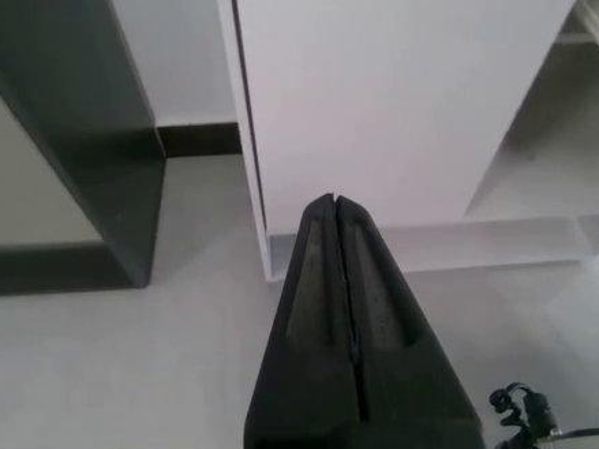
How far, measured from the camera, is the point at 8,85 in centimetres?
35.8

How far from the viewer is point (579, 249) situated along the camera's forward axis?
671mm

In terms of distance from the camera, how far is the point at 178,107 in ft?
2.38

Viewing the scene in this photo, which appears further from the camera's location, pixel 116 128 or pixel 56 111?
pixel 116 128

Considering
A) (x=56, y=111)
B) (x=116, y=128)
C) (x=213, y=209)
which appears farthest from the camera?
(x=213, y=209)

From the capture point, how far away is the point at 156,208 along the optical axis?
71.2 centimetres

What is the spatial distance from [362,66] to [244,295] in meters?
0.40

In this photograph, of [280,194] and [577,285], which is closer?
[280,194]

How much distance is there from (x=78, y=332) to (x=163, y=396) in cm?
15.8

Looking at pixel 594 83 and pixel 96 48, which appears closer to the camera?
pixel 96 48

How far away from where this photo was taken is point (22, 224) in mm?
499

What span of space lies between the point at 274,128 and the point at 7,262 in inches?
18.84

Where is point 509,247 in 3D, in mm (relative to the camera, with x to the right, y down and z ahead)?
(313, 35, 673)

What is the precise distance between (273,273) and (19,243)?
324mm

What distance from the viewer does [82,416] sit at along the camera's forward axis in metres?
0.57

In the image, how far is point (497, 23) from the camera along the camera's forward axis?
0.34 m

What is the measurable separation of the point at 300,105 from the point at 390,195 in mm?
167

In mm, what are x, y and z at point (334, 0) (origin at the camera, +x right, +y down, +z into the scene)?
(24, -157, 317)

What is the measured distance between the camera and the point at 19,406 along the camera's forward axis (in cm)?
57.7

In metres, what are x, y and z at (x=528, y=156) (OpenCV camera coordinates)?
(0.305, -0.091, 0.602)

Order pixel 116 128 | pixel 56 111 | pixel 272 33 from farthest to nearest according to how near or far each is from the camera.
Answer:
pixel 116 128 → pixel 56 111 → pixel 272 33

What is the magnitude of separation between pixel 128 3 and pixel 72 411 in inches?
21.01

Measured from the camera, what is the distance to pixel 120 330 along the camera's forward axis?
0.63 meters
